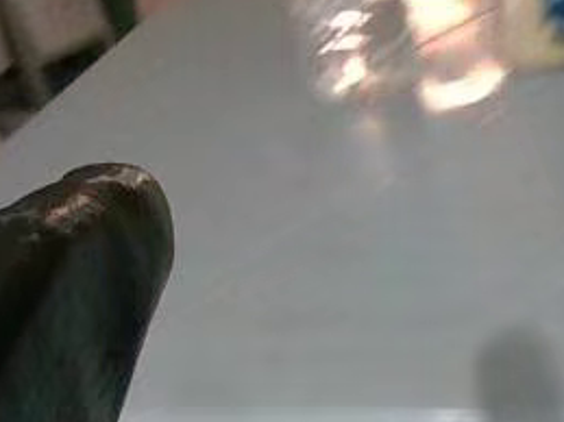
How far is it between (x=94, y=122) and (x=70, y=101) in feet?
0.194

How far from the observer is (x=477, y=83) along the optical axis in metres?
0.454

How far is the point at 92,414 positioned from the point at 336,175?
32.3 centimetres

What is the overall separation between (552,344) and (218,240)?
0.155 meters

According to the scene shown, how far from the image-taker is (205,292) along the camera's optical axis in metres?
0.344

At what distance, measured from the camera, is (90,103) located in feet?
1.889

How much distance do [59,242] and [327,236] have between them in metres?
0.282

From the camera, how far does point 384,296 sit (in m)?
0.313

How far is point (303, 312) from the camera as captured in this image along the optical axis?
317mm

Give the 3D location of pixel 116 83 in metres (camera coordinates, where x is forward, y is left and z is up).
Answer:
(0.595, 0.107, 0.084)

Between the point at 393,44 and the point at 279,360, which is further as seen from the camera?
the point at 393,44

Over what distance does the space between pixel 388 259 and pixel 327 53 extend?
0.525 feet

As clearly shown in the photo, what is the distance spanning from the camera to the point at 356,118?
45.5 cm

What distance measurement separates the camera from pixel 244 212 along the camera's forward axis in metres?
0.395

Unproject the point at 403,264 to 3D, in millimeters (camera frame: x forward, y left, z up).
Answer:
(328, -46, -19)

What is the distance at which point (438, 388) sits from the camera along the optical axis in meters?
0.267

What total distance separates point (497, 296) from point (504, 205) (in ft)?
0.199

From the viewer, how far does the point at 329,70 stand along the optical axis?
462 mm

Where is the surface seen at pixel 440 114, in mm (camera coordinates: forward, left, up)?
(433, -79, 48)
